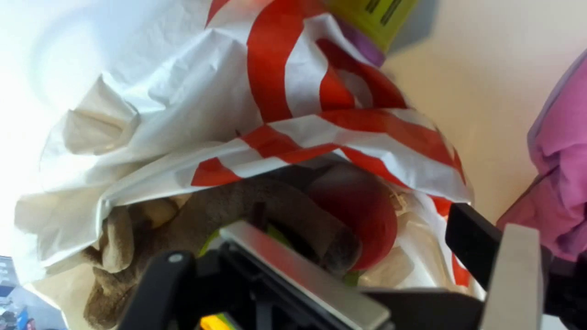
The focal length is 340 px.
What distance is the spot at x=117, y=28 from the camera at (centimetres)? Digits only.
21.8
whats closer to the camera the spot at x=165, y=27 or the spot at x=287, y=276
spot at x=287, y=276
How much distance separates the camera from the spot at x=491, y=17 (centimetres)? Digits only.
22.7
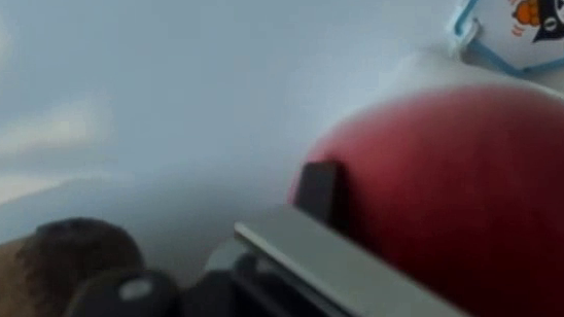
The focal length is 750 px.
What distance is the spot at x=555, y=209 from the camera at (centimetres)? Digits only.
13.5
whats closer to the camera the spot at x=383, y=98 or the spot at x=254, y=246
spot at x=254, y=246
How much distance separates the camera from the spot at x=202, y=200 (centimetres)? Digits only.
19.4
